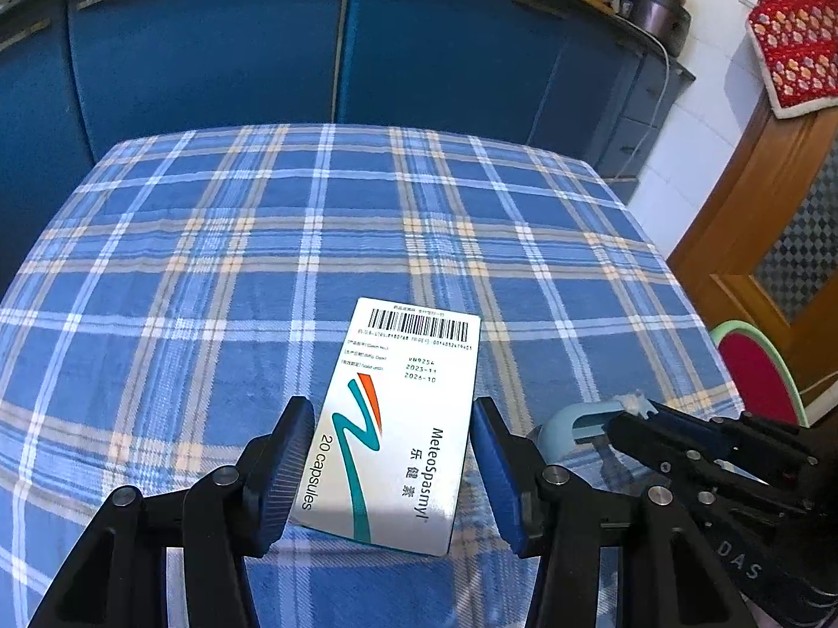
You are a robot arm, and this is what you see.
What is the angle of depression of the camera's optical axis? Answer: 50°
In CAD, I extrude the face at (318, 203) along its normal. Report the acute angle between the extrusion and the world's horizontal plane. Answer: 90°
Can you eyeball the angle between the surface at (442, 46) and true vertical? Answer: 0°
